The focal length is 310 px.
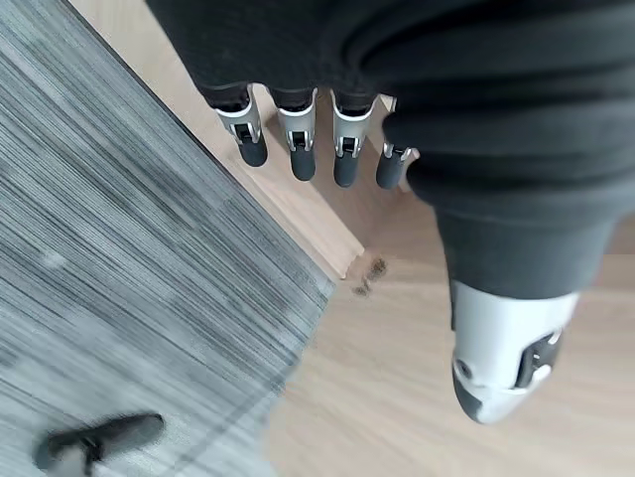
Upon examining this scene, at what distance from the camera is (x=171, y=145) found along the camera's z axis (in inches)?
24.10

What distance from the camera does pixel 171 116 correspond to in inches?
24.11

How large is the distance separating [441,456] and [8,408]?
64.0 centimetres

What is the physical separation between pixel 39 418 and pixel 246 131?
0.627 meters

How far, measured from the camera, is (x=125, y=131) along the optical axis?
1.865 ft

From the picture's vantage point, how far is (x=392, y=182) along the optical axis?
0.538ft

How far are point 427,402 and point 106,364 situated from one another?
1.780 ft

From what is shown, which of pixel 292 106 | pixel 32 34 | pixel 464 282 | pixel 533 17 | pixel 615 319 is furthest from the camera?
pixel 32 34

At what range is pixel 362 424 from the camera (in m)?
0.519

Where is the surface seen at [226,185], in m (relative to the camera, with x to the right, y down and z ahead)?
(-0.210, -0.152, 0.673)

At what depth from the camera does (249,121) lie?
0.139m

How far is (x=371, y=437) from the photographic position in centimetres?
49.6

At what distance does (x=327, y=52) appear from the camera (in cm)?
6.3

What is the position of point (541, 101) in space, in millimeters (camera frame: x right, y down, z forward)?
(33, -23, 47)

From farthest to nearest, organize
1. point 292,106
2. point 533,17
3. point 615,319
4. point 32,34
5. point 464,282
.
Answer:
1. point 32,34
2. point 615,319
3. point 292,106
4. point 464,282
5. point 533,17

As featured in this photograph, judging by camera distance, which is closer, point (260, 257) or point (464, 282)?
point (464, 282)

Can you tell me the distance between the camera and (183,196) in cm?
62.3

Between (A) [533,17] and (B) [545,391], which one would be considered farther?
(B) [545,391]

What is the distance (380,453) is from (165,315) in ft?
1.485

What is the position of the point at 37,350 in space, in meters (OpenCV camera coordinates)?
(-0.453, 0.150, 0.491)

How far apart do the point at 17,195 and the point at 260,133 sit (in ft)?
1.820

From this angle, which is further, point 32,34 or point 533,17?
point 32,34

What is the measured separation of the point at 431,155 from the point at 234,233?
2.147ft
